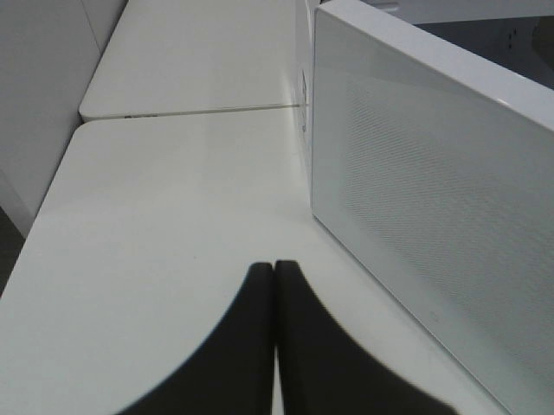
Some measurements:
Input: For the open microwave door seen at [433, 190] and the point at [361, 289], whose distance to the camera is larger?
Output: The point at [361, 289].
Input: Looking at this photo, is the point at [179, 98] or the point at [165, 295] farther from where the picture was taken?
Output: The point at [179, 98].
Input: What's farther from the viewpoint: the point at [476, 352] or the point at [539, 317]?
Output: The point at [476, 352].
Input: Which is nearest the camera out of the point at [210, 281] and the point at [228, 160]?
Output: The point at [210, 281].
